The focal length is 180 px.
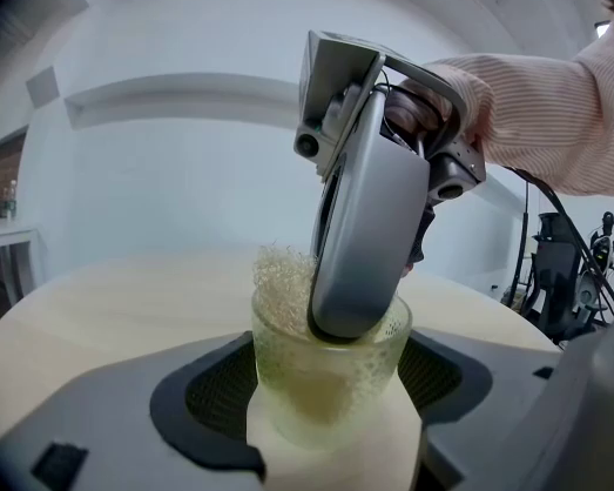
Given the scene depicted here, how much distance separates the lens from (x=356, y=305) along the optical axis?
7.0 centimetres

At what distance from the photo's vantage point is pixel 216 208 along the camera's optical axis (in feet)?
2.37

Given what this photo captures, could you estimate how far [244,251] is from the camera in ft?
1.99

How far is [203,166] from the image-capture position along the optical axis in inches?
27.05

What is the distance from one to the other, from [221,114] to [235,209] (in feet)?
1.47

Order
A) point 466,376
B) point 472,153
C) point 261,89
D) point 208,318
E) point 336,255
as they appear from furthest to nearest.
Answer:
point 261,89 → point 208,318 → point 472,153 → point 336,255 → point 466,376

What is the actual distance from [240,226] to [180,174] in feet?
1.16

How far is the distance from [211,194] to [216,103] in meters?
0.43

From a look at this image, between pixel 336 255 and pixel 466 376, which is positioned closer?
pixel 466 376

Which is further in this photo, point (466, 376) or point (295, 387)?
point (295, 387)

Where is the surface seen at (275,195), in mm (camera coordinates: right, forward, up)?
(-142, 767, 219)

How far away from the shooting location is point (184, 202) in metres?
0.69

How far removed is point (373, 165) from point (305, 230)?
749 mm

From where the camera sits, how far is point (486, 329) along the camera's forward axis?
22.6 cm

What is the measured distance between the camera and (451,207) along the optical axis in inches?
36.69

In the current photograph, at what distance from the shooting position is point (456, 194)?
0.344ft

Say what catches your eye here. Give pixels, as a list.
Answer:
- frizzy mesh scrubber (279, 281)

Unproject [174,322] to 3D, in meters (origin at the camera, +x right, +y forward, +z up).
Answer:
(-0.177, 0.201, -0.100)
